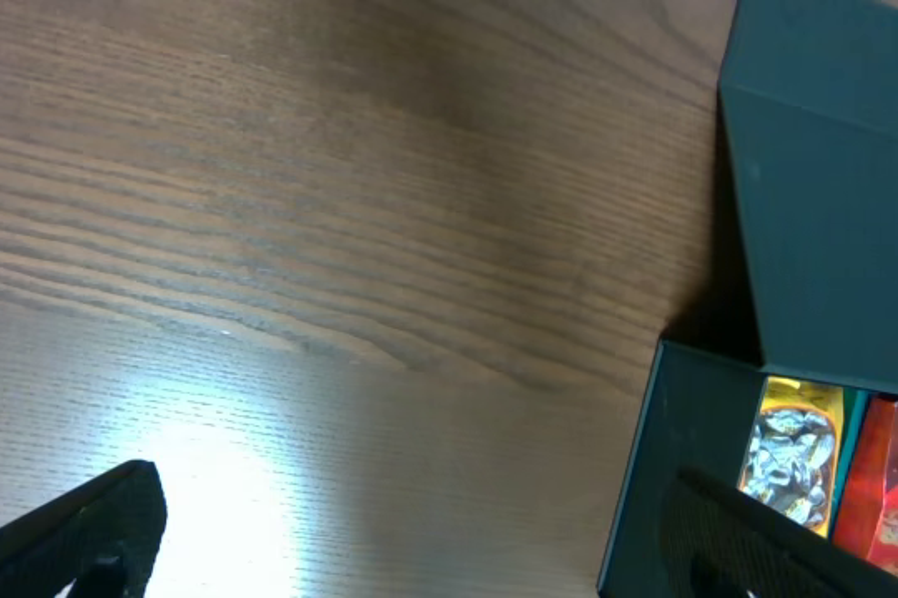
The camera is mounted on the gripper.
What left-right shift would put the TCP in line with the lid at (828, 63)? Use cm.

27.6 centimetres to the right.

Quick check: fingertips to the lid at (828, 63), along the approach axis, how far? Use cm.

Approx. 31.2 centimetres.

